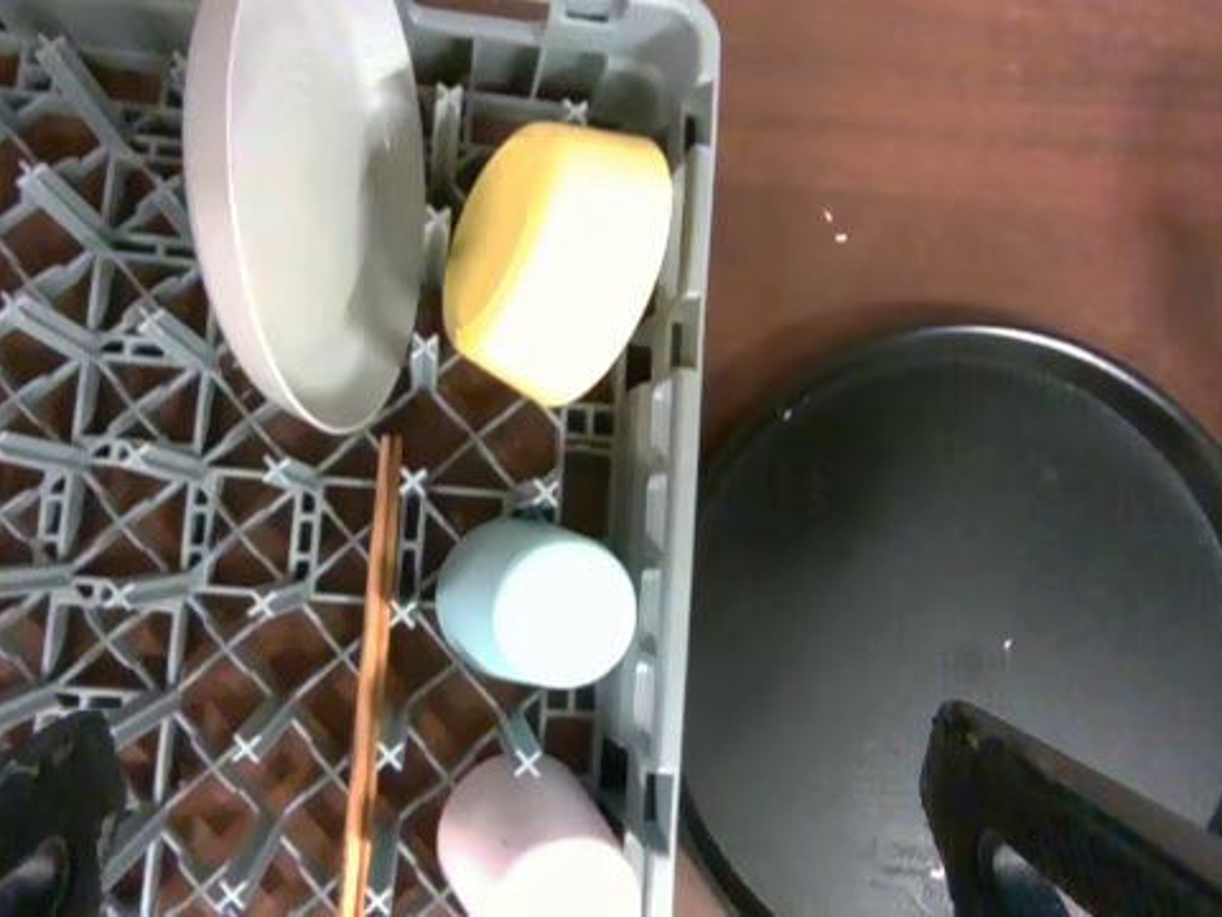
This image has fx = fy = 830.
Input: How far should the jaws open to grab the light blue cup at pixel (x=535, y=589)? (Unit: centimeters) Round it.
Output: 6 cm
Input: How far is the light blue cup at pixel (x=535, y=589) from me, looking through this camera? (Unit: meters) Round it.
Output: 0.31 m
